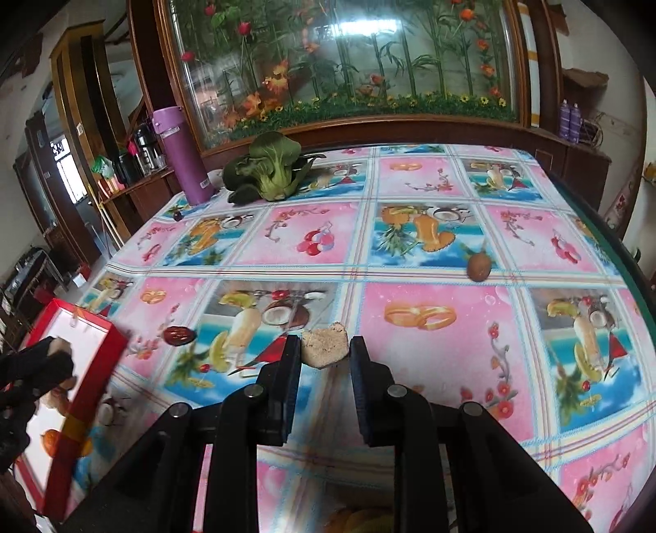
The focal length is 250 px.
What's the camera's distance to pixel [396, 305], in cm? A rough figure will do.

Around 18 centimeters.

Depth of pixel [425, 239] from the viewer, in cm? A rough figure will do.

24 centimeters or so.

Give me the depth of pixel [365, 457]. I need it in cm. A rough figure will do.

About 11 centimeters from the camera.

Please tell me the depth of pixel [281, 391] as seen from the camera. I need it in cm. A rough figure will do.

Roughly 8 centimeters from the viewpoint.

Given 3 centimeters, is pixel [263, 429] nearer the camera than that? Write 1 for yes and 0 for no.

0

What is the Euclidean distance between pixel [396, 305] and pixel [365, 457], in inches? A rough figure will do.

About 4 inches.

